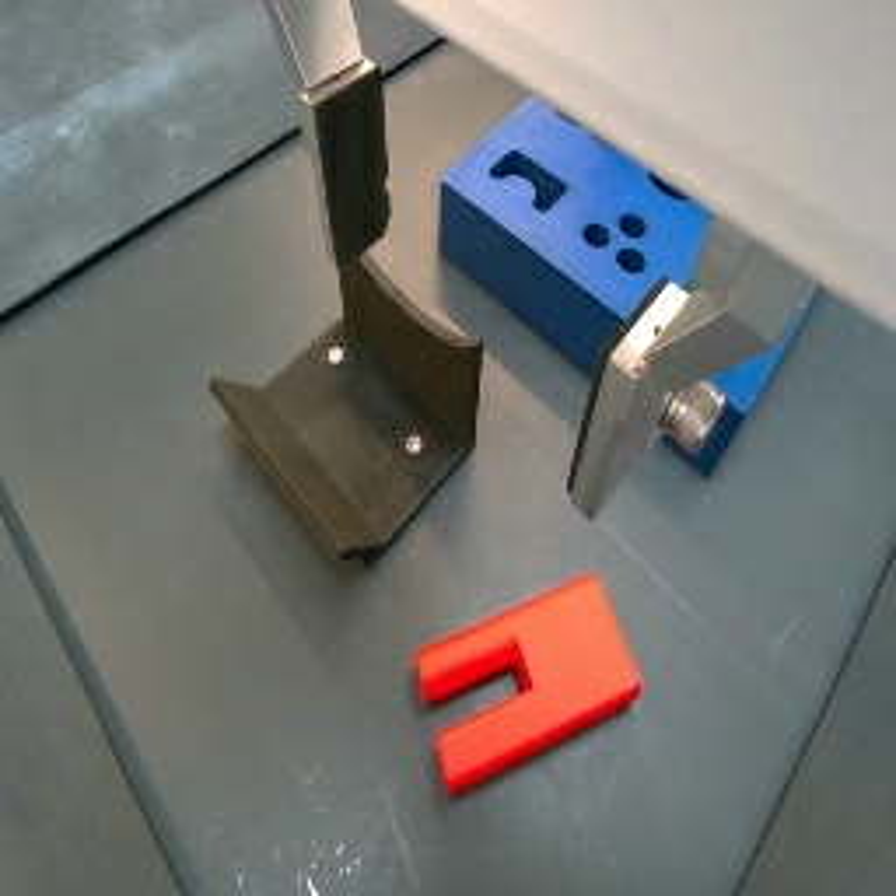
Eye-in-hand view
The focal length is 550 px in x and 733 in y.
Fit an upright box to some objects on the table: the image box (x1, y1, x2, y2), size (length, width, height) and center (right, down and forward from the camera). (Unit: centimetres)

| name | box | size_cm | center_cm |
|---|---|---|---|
| red U-shaped block | [413, 574, 640, 794] | [10.0, 5.1, 2.0] | [3.9, 8.8, 27.3] |
| black plastic holder | [210, 256, 483, 560] | [11.8, 10.5, 6.0] | [-6.1, -1.9, 31.9] |

